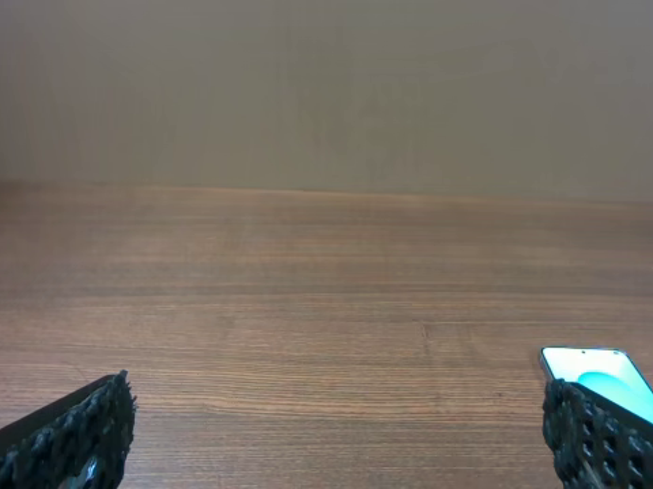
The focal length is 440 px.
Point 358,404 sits 31 centimetres from the camera.
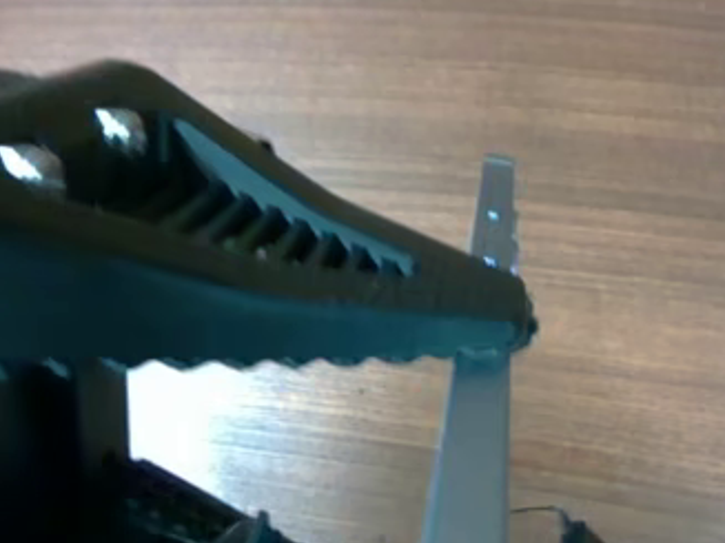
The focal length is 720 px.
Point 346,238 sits 11 centimetres from the camera.
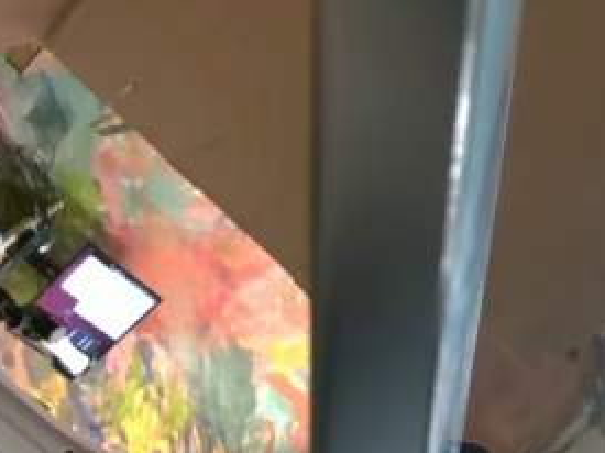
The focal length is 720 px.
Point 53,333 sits 257 centimetres from the camera.
